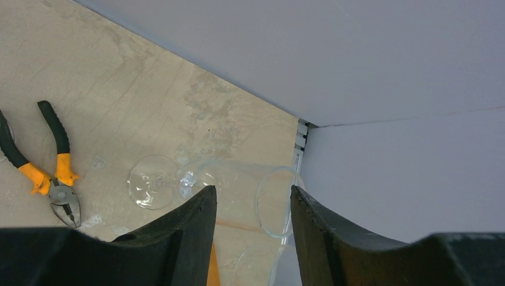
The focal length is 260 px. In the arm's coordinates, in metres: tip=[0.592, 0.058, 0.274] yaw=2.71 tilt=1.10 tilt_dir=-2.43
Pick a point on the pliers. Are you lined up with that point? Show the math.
Pliers: pixel (65, 205)
Where the gripper would land, going straight down: (134, 185)
Offset right in the picture ≈ -0.073 m
Offset up in the picture ≈ -0.021 m
Picture right, in the arm's axes = (cos(yaw), sin(yaw)) = (cos(2.71), sin(2.71)) = (-0.908, 0.418)
Picture up, in the arm's axes = (-sin(yaw), cos(yaw)) = (-0.418, -0.908)
Move = offset right * picture right + offset up * picture up = -0.073 * (-0.908, 0.418) + (-0.021) * (-0.418, -0.908) = (0.075, -0.011) m
Goal = tip + move = (0.592, 0.058) + (0.075, -0.011) = (0.667, 0.047) m
Distance to move = sqrt(0.075^2 + (-0.011)^2) = 0.076 m
Lined up (within 0.02 m)? 0.076 >= 0.02, so no
